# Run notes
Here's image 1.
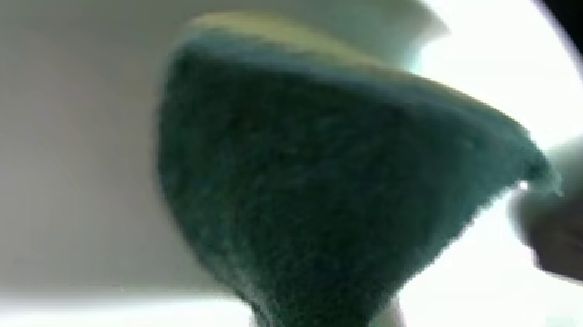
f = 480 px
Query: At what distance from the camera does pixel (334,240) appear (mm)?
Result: 83 millimetres
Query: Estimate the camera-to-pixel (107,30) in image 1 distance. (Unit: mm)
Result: 100 millimetres
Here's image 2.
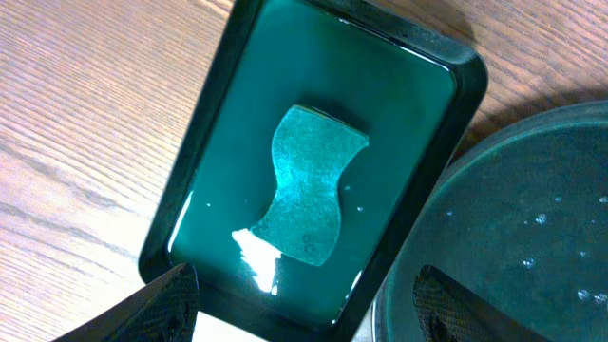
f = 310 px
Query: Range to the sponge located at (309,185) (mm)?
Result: 247 millimetres
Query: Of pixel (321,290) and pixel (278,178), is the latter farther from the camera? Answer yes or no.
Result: no
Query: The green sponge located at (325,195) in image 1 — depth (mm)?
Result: 85 millimetres
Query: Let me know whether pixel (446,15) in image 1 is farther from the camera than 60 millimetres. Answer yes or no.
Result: yes
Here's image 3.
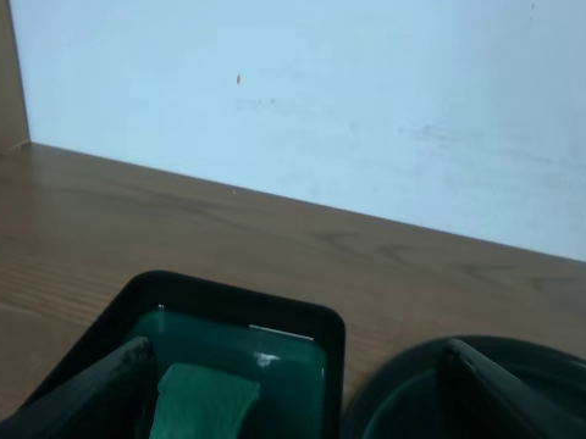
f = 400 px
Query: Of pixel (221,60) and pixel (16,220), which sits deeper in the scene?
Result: pixel (221,60)
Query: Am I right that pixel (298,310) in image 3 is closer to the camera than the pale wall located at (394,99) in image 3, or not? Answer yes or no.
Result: yes
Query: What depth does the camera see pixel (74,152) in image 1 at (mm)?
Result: 104 millimetres
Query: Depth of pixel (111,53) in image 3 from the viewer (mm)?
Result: 574 millimetres
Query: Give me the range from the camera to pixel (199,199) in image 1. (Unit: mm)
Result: 99 millimetres
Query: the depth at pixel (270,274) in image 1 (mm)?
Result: 84 millimetres
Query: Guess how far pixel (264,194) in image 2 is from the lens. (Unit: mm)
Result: 277 millimetres
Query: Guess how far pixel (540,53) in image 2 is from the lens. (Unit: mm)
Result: 253 millimetres
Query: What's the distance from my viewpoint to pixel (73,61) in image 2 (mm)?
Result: 269 millimetres
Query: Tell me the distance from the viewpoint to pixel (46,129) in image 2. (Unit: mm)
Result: 278 millimetres
